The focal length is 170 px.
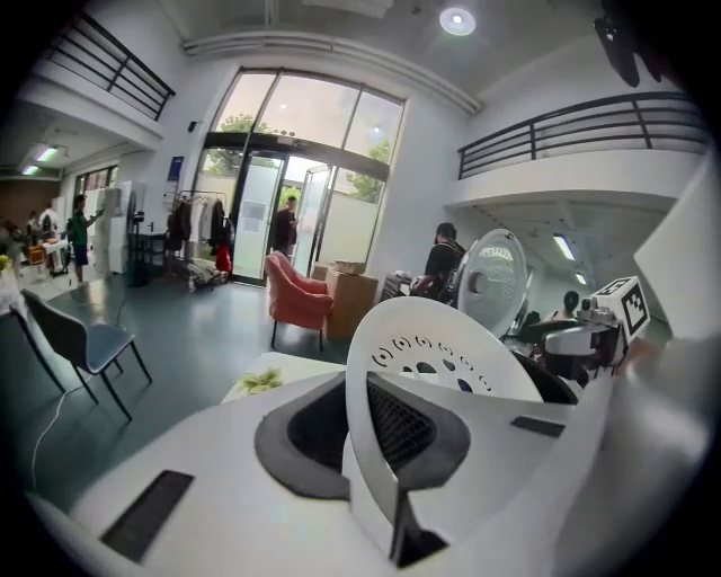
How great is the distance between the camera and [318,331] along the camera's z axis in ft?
6.731

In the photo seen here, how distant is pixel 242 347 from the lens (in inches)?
54.52

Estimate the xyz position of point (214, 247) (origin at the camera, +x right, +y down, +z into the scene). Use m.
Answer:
(-2.152, -0.638, 2.130)

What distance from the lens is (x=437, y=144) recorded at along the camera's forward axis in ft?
8.364

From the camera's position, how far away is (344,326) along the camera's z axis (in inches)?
78.75

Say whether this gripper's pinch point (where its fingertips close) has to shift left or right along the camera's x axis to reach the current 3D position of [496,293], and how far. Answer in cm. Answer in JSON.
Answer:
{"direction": "right", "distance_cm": 32.3}

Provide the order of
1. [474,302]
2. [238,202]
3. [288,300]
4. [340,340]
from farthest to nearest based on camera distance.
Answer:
[238,202]
[340,340]
[288,300]
[474,302]

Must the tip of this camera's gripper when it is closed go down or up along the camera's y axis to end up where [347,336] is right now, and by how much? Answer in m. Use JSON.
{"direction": "down", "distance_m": 0.543}

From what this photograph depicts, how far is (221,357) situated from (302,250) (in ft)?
7.185

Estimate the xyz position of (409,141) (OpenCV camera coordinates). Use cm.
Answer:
(100.4, -273.6, 248.4)

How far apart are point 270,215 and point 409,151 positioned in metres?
2.753

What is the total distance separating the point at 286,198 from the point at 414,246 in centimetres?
243.8

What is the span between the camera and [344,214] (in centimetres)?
290.6

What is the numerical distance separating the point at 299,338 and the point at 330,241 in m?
1.839

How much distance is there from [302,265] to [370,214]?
61.29 inches

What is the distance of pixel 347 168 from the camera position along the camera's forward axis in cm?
265.0

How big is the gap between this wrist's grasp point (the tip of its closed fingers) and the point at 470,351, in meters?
0.133

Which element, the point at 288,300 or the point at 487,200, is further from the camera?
the point at 487,200

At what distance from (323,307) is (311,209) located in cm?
202.8

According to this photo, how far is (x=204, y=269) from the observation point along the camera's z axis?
7.158 ft

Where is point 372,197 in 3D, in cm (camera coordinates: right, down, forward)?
(31.5, -169.0, 291.7)

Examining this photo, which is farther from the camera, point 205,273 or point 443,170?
point 443,170

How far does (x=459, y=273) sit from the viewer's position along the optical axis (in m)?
0.292

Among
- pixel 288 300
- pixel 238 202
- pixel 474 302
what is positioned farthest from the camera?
pixel 238 202

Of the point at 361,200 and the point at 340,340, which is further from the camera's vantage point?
the point at 361,200

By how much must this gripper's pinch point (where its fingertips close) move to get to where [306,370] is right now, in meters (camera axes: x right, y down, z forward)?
(-0.145, 0.179, 0.338)

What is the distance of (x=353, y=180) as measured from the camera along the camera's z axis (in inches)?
109.30
